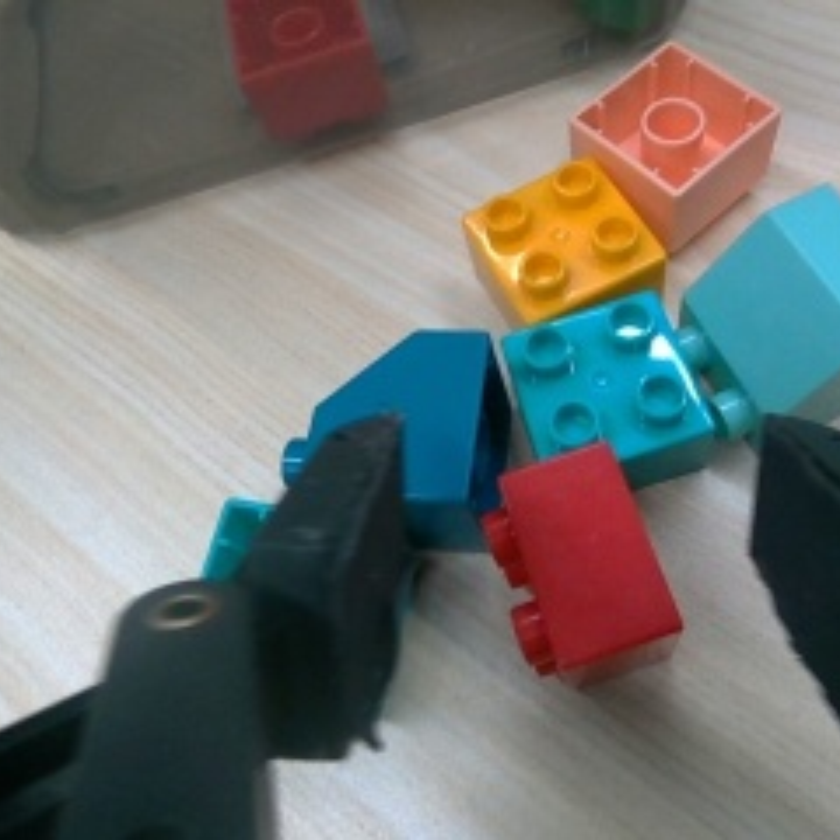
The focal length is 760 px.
Does the yellow brick at x=565, y=239 stretch wider than 6 cm?
=> No.
Which is closer to where the photo was taken from, the red brick at x=302, y=61 or the blue brick at x=414, y=411? Reply in plain English.
=> Looking at the red brick at x=302, y=61 and the blue brick at x=414, y=411, what sits nearer the lens is the blue brick.
Quick one: depth of the teal brick at x=610, y=383? Reply in plain English.
=> The photo places the teal brick at x=610, y=383 at a depth of 13.9 cm.
